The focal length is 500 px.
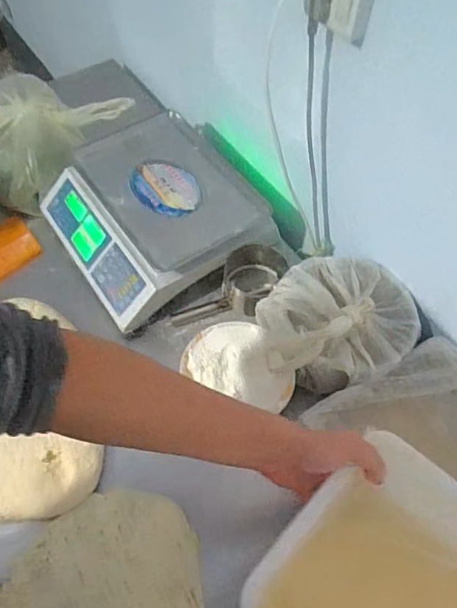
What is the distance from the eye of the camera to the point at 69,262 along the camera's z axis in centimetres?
91.4

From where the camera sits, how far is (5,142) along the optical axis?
98.1 cm

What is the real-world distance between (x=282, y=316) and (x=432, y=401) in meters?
0.238

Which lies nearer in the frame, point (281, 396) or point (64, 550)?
point (64, 550)

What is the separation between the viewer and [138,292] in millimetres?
814

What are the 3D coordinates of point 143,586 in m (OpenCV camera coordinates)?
(-0.109, 0.359, 0.617)

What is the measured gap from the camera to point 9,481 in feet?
2.225

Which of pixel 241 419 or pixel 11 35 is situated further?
pixel 11 35

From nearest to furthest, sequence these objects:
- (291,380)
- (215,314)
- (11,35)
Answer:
(291,380), (215,314), (11,35)

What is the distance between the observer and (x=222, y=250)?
0.837 m

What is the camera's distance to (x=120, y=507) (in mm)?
674

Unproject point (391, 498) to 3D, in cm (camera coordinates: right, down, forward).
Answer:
(16.3, 19.6, 50.5)

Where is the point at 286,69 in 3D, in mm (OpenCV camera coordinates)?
(80, -329, 719)

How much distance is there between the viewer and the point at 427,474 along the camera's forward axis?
511 mm

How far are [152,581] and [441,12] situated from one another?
32.82 inches

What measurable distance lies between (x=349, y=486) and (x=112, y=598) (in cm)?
34.3

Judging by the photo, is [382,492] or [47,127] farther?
[47,127]

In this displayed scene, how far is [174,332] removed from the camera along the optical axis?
2.806 feet

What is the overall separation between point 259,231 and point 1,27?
2.135 m

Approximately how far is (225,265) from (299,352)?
25.9 cm

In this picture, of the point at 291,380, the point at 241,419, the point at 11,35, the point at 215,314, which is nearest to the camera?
the point at 241,419

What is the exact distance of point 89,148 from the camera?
934 millimetres

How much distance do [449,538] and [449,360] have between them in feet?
0.915
